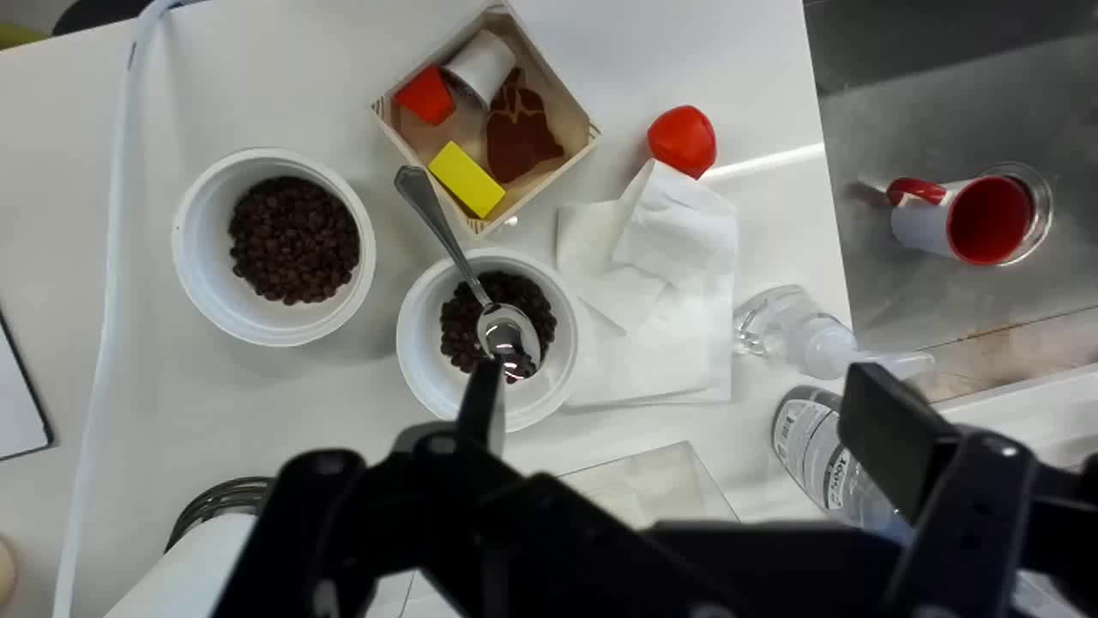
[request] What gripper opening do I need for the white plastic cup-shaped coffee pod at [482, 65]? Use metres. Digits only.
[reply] 0.04
